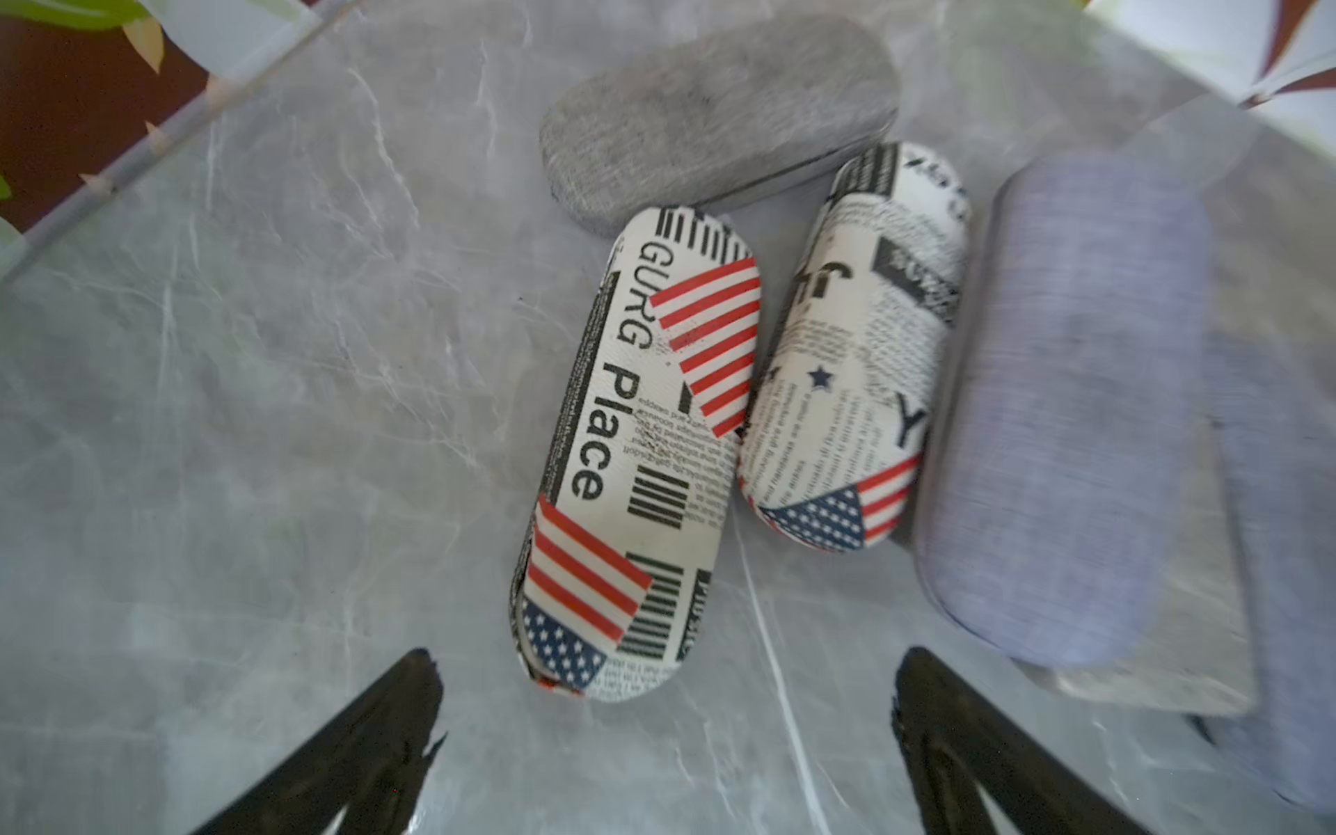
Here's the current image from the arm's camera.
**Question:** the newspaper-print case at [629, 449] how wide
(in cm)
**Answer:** 6.2 cm

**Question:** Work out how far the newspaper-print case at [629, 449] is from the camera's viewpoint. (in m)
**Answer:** 0.148 m

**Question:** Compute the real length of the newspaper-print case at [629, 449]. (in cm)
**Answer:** 16.0 cm

